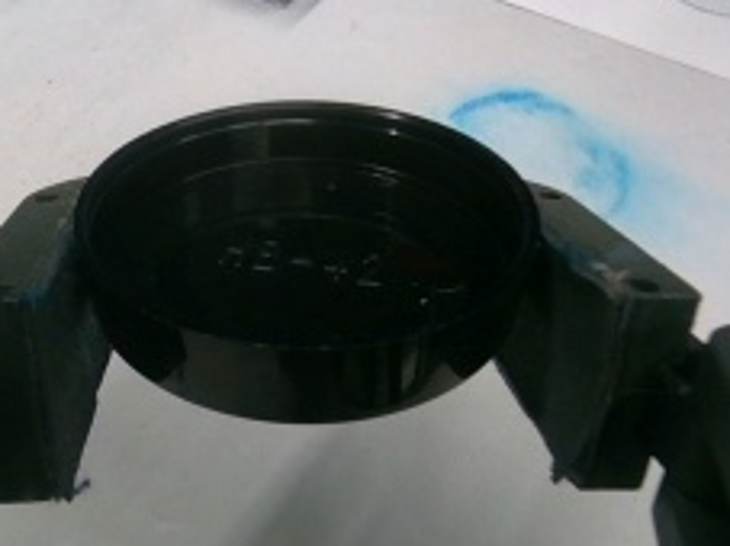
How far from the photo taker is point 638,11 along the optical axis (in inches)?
8.41

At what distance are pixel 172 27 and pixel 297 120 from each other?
0.450 ft

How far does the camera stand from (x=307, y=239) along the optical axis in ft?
0.304

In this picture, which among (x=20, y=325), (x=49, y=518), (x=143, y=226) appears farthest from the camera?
(x=49, y=518)

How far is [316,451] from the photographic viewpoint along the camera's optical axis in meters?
0.138

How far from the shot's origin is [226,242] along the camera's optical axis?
3.57 inches

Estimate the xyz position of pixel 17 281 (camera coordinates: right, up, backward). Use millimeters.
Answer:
(-35, -1, -67)

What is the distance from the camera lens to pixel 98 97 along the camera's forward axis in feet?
0.630

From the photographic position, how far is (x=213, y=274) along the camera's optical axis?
8.7cm

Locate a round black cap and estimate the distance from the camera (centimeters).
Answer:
[307,277], 8.8 centimeters

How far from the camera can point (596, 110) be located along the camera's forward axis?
192 millimetres

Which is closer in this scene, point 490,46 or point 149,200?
point 149,200

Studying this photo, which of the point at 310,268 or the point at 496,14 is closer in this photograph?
the point at 310,268

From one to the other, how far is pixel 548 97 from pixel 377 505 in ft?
0.387

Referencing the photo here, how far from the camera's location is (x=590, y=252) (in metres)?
0.081

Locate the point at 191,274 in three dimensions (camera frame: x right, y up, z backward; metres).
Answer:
(-0.022, 0.000, -0.086)

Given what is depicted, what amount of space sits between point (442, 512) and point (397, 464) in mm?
12

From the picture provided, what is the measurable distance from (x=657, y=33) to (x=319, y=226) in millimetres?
155
